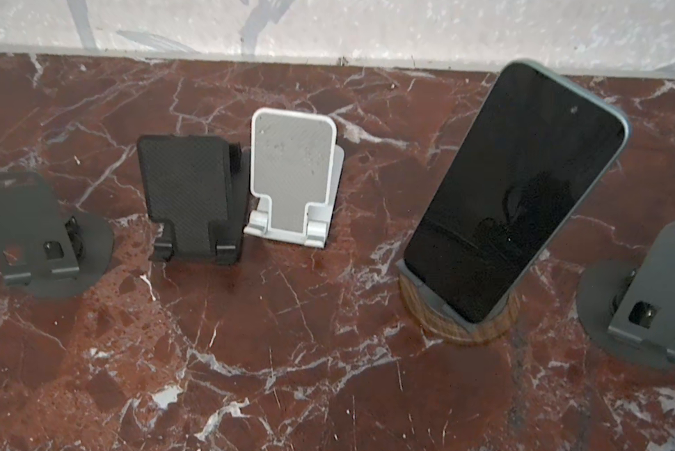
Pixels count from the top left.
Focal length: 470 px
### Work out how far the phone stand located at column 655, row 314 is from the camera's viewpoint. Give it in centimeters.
31.3 cm

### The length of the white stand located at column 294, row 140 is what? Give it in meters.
0.101 m

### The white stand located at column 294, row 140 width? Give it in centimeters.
7.1 cm

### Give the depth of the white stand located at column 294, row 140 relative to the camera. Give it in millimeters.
360 mm

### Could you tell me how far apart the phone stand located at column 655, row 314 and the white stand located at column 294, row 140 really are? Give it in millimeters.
273 mm

